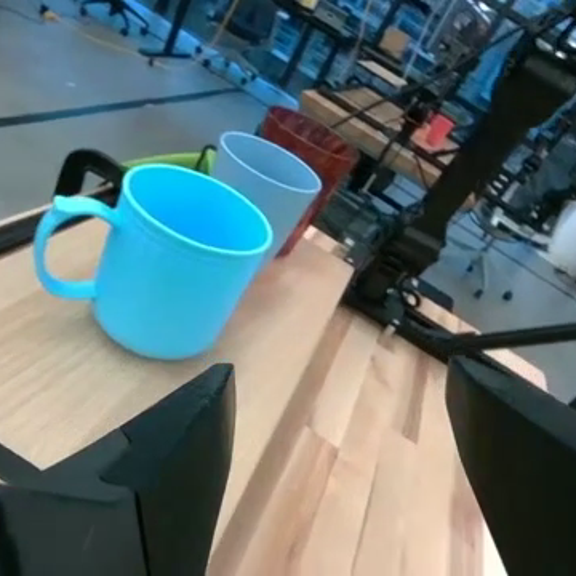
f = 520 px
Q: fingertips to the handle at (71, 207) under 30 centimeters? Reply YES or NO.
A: YES
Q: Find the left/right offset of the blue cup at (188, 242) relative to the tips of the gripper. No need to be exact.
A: left 6 centimeters
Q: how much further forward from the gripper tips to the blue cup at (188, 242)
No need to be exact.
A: 15 centimeters
